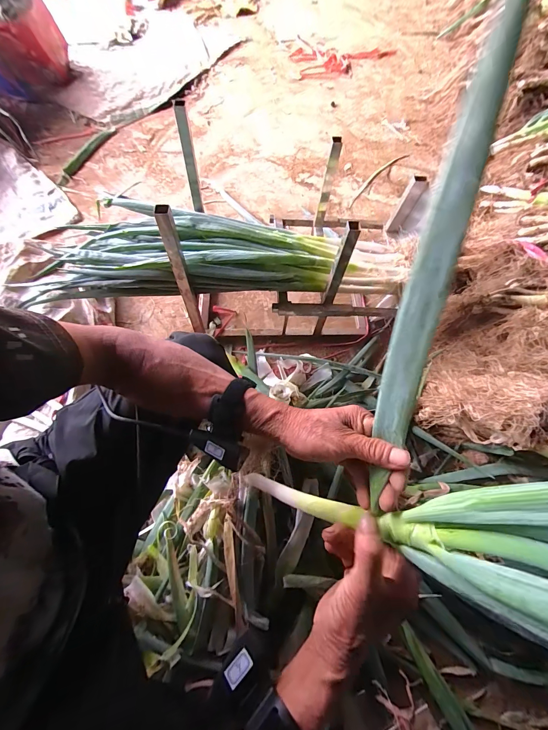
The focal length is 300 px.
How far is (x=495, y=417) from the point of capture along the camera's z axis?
2.170ft

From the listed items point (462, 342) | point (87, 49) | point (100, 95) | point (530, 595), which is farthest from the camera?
point (87, 49)

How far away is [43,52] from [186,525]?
2.062 m

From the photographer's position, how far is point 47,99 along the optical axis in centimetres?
145.5

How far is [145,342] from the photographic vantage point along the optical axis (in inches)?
13.76

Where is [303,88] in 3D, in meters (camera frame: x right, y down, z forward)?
(0.160, -1.503, 1.630)

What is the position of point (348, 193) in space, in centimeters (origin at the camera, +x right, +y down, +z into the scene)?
(32.6, -75.0, 130.9)

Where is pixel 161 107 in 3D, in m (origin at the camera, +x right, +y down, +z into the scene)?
(-0.530, -1.220, 1.420)

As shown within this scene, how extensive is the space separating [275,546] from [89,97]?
2052mm

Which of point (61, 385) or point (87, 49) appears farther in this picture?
point (87, 49)

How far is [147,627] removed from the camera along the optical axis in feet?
1.875

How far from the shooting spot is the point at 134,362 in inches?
13.08

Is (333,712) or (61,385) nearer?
(61,385)

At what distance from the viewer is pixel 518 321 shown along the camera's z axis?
0.753m

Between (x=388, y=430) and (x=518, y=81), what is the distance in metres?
1.786

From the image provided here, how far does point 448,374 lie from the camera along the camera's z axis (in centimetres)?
82.1

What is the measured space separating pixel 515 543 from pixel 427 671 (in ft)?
2.197

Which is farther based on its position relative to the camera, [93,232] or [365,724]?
[93,232]

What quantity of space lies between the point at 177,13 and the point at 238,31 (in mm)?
374

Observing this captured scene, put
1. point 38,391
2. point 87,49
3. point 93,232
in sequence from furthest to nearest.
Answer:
point 87,49 → point 93,232 → point 38,391

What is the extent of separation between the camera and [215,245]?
29.25 inches

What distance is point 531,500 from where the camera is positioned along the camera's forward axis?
0.192 meters

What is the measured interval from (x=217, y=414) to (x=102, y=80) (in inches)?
75.92
